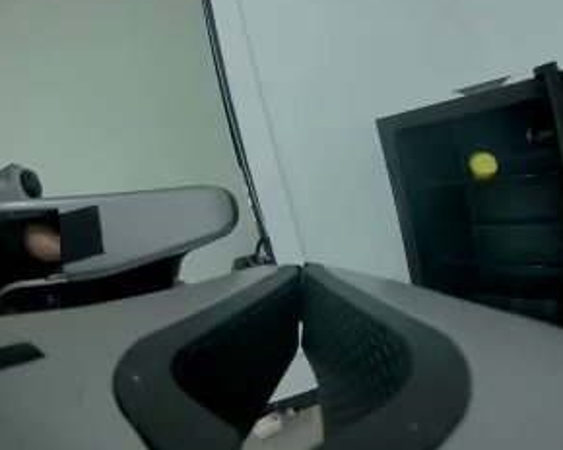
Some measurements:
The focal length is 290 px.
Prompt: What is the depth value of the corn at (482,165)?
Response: Roughly 499 millimetres.

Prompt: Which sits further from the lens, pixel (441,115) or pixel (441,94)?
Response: Pixel (441,94).

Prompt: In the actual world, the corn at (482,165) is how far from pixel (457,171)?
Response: Roughly 266 millimetres.

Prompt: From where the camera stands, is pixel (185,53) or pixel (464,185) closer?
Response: Pixel (464,185).

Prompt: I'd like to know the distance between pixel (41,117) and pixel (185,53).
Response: Roughly 675 millimetres.

